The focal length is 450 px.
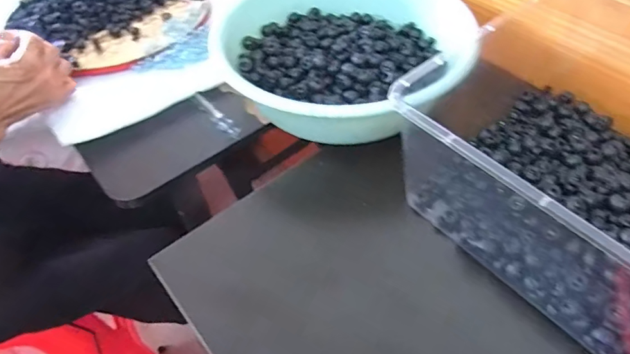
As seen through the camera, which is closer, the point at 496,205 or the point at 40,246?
the point at 496,205

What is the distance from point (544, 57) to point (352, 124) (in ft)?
0.85

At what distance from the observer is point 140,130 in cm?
55.9

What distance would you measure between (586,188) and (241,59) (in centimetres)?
40.0

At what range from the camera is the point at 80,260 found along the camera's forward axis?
691mm

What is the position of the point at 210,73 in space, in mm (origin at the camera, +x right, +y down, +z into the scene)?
(-138, -138, 598)

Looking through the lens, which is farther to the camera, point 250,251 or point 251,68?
point 251,68

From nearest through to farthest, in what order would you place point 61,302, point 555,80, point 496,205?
point 496,205
point 555,80
point 61,302

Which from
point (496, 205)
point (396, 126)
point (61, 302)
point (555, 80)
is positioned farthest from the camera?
point (61, 302)

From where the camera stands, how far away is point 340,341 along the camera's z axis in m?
0.41

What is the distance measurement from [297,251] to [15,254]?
509 millimetres

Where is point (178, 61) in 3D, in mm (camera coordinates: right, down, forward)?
(-186, -159, 620)

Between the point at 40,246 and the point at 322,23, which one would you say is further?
the point at 40,246

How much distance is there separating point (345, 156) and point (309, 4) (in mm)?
260

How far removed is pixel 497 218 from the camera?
428 millimetres

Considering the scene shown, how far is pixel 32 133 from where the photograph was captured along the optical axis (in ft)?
2.79

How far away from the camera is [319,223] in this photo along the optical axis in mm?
462

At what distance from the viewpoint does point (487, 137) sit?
48.1cm

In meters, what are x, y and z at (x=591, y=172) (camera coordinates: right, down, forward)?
(0.278, -0.005, 0.437)

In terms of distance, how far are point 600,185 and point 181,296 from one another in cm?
40.4

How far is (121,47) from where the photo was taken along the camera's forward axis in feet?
2.16

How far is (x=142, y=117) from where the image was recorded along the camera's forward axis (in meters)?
0.56
